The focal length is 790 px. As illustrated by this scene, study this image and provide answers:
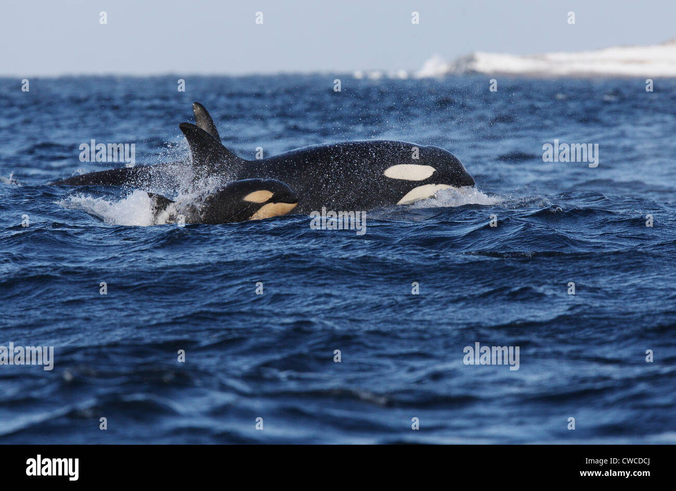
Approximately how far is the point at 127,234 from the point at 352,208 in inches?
131

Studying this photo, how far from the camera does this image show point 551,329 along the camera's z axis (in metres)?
6.68

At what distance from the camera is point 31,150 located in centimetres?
2477

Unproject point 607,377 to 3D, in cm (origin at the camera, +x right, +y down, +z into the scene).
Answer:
(195, 96, 571)

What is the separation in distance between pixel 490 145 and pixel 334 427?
71.4ft

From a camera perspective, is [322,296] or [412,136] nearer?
[322,296]

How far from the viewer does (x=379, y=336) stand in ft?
21.7

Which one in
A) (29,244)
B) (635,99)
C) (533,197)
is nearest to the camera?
(29,244)

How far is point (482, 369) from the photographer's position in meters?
5.96

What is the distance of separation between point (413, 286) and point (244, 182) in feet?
12.2

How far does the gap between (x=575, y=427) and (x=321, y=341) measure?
222cm

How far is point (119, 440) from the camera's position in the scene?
4.93 m

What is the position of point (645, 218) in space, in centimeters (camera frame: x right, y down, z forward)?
(465, -41, 1190)

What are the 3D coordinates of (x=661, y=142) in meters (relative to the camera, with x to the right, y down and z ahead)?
(10.80, -3.43, 26.28)

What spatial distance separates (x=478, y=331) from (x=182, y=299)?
2907 millimetres

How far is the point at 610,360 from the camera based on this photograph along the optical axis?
6047 mm

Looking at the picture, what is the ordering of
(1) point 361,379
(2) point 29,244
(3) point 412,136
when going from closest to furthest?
(1) point 361,379 < (2) point 29,244 < (3) point 412,136

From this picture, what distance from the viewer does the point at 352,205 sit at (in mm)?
11852

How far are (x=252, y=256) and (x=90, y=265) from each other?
1847mm

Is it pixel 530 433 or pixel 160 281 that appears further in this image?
pixel 160 281

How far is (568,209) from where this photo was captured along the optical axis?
40.1ft

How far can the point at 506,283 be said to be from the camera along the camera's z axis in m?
8.04
